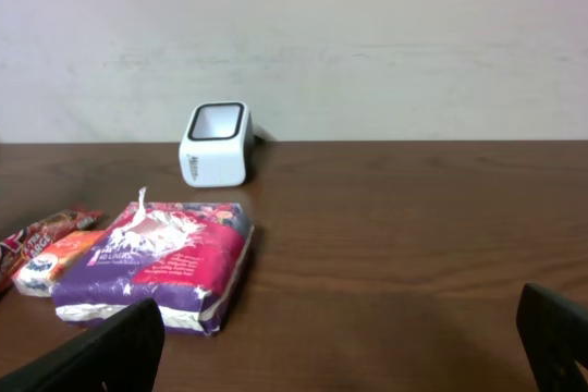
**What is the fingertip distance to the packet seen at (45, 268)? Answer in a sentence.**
The packet seen at (45, 268) lies roughly 13.4 in from the fingertips.

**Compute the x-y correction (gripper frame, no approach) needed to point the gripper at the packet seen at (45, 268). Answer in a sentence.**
Aligning the claw with the packet seen at (45, 268) in the gripper's frame takes 10.2 in to the left and 4.7 in down.

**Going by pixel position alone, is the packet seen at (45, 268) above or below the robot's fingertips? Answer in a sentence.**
The packet seen at (45, 268) appears above the robot's fingertips in the image.

